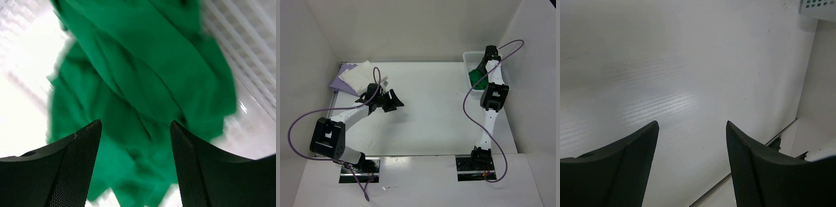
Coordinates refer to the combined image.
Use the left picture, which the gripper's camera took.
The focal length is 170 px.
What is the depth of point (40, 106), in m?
0.213
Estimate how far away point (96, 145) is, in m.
0.135
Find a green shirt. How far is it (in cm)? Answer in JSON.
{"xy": [142, 77], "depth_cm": 15.3}
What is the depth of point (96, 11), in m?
0.136
